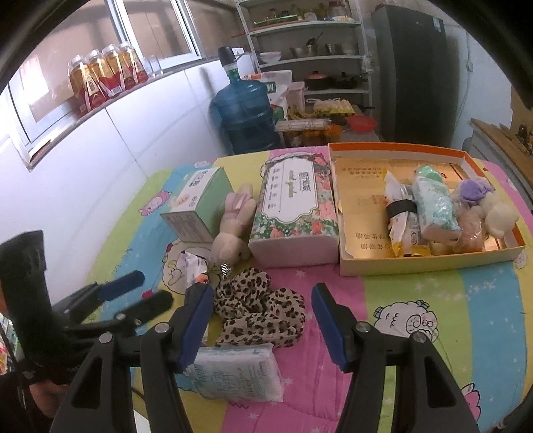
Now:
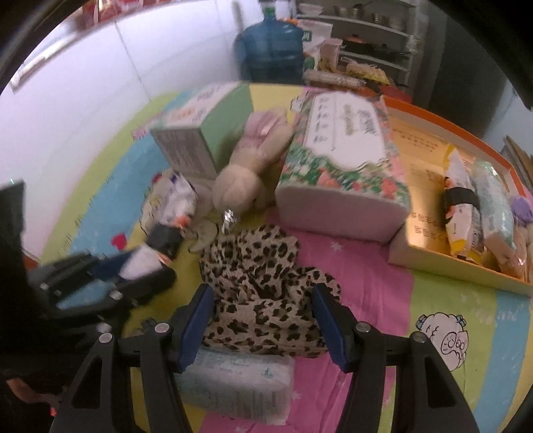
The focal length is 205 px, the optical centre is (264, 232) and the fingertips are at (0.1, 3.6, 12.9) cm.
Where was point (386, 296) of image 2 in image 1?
[344, 299]
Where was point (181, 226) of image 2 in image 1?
[202, 282]
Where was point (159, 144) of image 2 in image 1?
[167, 222]
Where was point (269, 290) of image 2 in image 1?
[255, 308]
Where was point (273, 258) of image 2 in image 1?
[254, 288]
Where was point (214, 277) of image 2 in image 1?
[220, 306]
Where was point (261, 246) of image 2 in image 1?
[245, 282]
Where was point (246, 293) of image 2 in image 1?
[241, 312]
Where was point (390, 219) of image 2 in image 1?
[325, 246]
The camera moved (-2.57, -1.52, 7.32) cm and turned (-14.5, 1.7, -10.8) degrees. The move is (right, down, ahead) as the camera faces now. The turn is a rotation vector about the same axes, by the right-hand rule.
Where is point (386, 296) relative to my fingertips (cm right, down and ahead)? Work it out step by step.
Same point in image 1: (344, 299)
Lens distortion: too large to triangulate
Depth ≈ 12.4 cm
Right of the camera ≈ 8.9 cm
Down from the camera ≈ 4.6 cm
From the fingertips = (right, down, depth) - fingertips = (8.9, 4.6, 12.4) - (0.1, 3.6, 12.9) = (8.8, 1.0, -0.5) cm
Between the fingers? no
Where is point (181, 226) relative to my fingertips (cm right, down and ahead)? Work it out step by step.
Same point in image 1: (202, 282)
Lens distortion: too large to triangulate
Depth ≈ 14.5 cm
Right of the camera ≈ -6.2 cm
Down from the camera ≈ -0.5 cm
From the fingertips = (right, down, depth) - fingertips = (-6.2, -0.5, 14.5) - (0.1, 3.6, 12.9) = (-6.3, -4.1, 1.6) cm
Between the fingers? no
